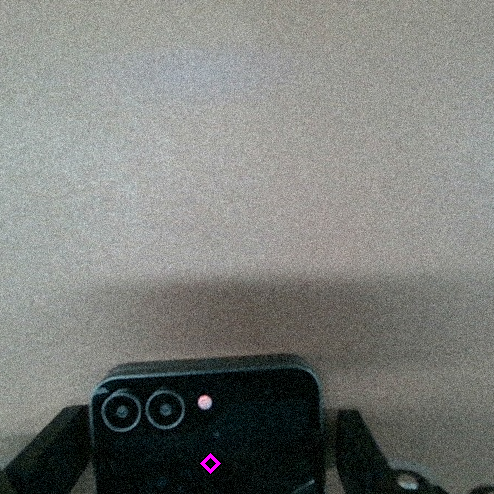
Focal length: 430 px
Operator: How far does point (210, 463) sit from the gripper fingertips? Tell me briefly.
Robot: The distance separating point (210, 463) from the fingertips is 3.2 cm.
